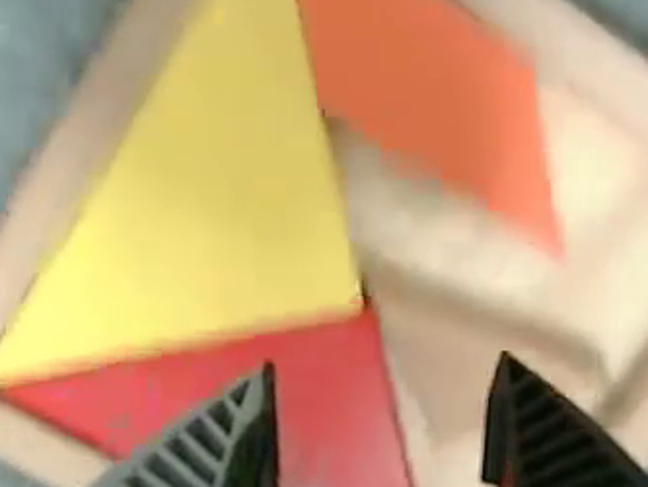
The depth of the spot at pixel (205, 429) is 10.9 centimeters.
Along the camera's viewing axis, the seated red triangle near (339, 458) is 15.2 centimeters out.
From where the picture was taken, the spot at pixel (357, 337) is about 14.4 centimeters away.
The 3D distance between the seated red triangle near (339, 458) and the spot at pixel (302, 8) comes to 7.5 centimeters.
